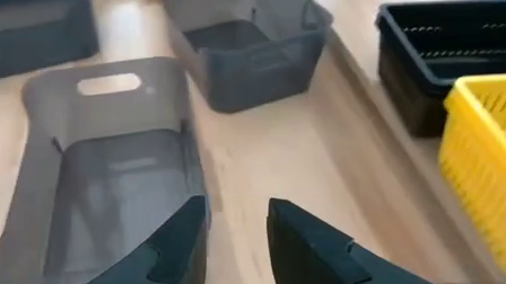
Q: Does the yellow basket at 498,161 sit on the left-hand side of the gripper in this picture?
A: No.
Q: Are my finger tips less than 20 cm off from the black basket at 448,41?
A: No.
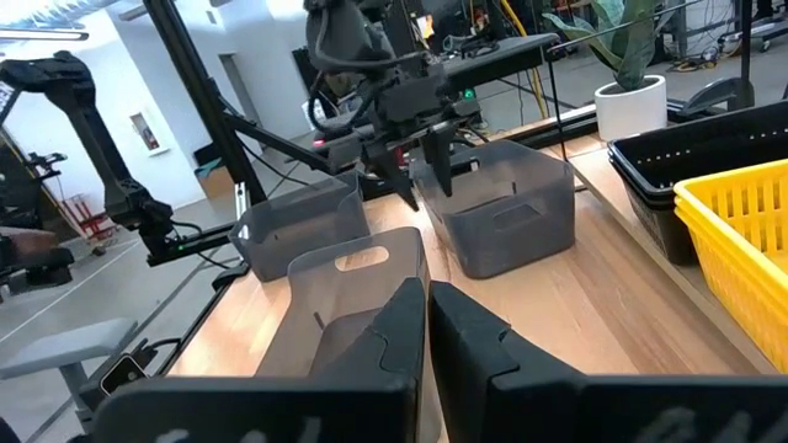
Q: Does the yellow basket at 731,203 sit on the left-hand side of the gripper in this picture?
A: No.
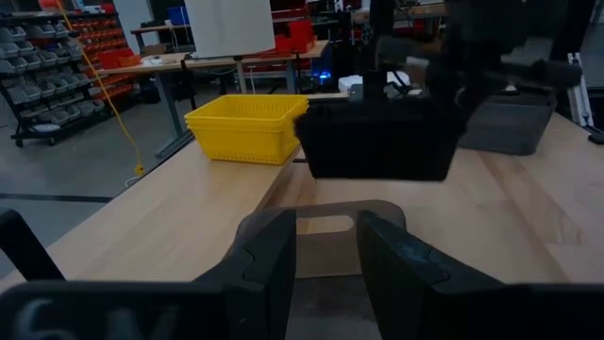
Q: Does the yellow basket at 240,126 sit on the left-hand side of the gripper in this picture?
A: Yes.
